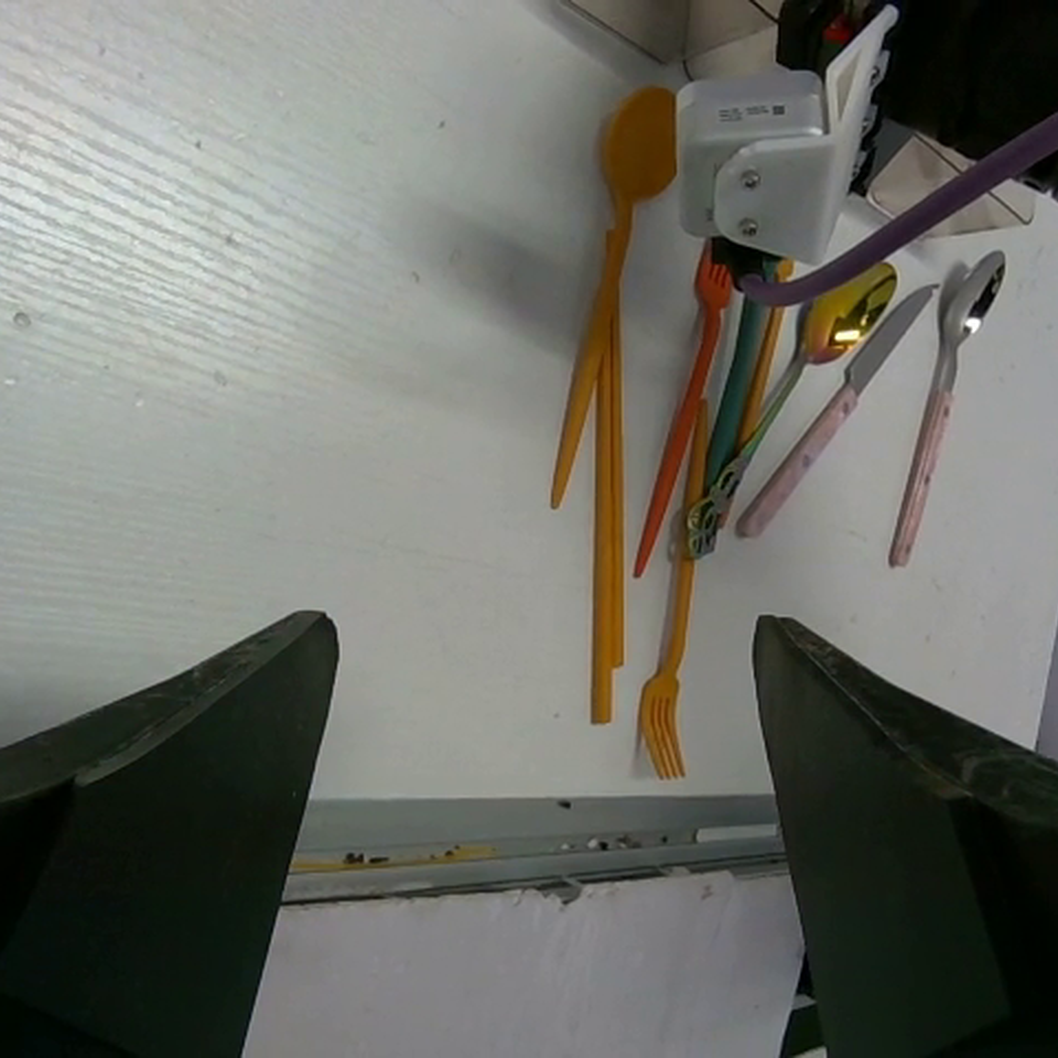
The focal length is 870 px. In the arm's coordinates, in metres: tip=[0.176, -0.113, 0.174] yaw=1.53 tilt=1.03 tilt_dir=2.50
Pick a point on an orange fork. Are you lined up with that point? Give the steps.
Orange fork: pixel (664, 483)
Spot straight below the gripper: (198, 553)
Gap right in the image ≈ 0.203 m
Gap up in the image ≈ 0.017 m
Image right, in the arm's axes = (cos(yaw), sin(yaw)) = (cos(1.53), sin(1.53)) = (0.041, 0.999)
Image up, in the arm's axes = (-sin(yaw), cos(yaw)) = (-0.999, 0.041)
Move = gap right × image right + gap up × image up = 0.203 × (0.041, 0.999) + 0.017 × (-0.999, 0.041) = (-0.009, 0.203) m
New position = tip + move = (0.176, -0.113) + (-0.009, 0.203) = (0.167, 0.090) m
Distance to move = √((-0.009)² + 0.203²) = 0.203 m
Lined up (within 0.02 m)? 0.203 ≥ 0.02, so no
